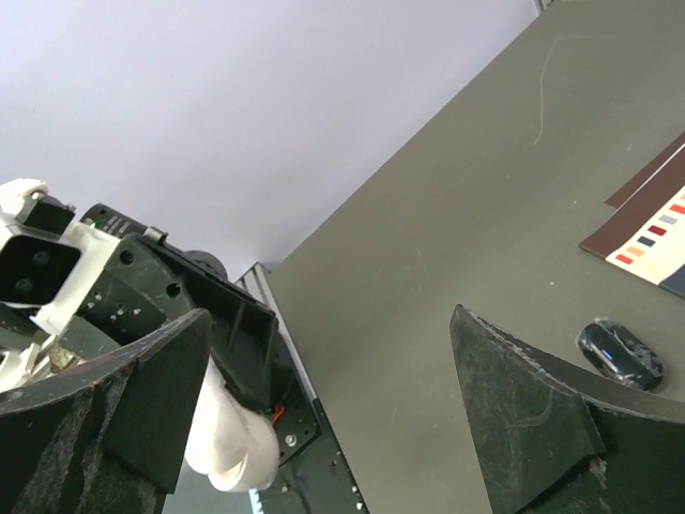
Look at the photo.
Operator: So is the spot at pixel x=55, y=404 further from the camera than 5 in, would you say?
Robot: No
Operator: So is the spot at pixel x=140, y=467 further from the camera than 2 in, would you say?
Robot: Yes
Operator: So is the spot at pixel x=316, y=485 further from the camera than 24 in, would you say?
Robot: No
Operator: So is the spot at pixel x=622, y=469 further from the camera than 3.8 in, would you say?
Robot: No
